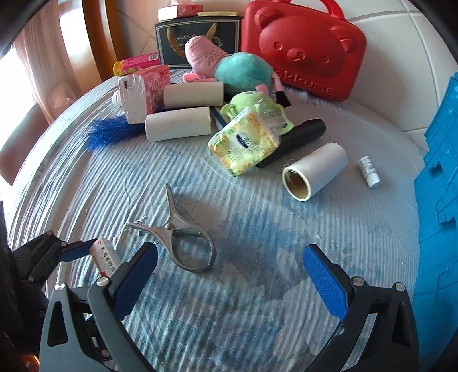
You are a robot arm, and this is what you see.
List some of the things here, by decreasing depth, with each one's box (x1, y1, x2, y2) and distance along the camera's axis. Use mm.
- blue brush: [85, 115, 146, 150], 260 mm
- white cardboard roll: [163, 82, 224, 108], 255 mm
- black cylinder: [256, 119, 326, 168], 245 mm
- white cardboard roll: [145, 107, 211, 142], 241 mm
- plush toy: [183, 36, 291, 107], 237 mm
- small white bottle: [359, 156, 381, 189], 222 mm
- white cardboard roll: [282, 143, 348, 201], 213 mm
- plush toy: [221, 91, 294, 135], 209 mm
- yellow tissue packet: [208, 107, 280, 177], 194 mm
- blue brush: [303, 244, 353, 320], 73 mm

